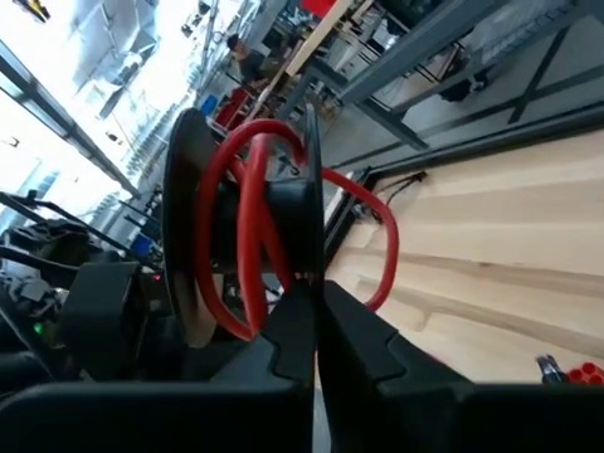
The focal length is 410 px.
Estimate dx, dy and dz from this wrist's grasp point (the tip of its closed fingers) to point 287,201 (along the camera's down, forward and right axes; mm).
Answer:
(-24, 5, -8)

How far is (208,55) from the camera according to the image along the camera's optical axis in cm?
505.5

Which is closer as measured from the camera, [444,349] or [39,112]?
[444,349]

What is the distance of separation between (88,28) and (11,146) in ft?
4.489

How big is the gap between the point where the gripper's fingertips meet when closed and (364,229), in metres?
0.592

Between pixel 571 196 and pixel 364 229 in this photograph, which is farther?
pixel 364 229

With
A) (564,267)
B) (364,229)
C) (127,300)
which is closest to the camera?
(127,300)

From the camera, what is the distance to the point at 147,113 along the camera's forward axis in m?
4.894

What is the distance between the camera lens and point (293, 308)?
8.3cm

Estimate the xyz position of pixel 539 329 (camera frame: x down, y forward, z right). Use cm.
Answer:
(7.6, 31.2, 17.6)

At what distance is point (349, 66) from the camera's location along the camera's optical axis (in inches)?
80.24

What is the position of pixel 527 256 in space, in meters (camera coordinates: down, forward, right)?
(0.025, 0.361, 0.194)

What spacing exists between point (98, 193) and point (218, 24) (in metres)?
2.556

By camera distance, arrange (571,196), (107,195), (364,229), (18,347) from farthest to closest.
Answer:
(107,195), (364,229), (571,196), (18,347)

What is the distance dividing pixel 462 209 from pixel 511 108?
1.788 meters

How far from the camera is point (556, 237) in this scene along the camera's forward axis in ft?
1.136

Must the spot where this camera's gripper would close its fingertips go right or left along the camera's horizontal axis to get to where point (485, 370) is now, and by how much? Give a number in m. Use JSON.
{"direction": "right", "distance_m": 0.141}

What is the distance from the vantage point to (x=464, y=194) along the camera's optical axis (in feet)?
1.635

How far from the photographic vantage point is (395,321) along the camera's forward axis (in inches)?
18.54

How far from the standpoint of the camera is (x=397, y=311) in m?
0.480

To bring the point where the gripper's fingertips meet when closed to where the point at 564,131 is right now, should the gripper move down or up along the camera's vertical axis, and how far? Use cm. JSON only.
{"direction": "up", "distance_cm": 10.8}

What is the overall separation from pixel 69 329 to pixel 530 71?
234.6 cm

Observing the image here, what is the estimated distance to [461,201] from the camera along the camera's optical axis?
0.495m

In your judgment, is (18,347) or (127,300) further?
(18,347)

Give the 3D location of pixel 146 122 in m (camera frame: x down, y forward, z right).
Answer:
(-1.279, 4.884, -1.916)

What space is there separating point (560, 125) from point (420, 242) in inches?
7.67

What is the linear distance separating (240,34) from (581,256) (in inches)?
209.47
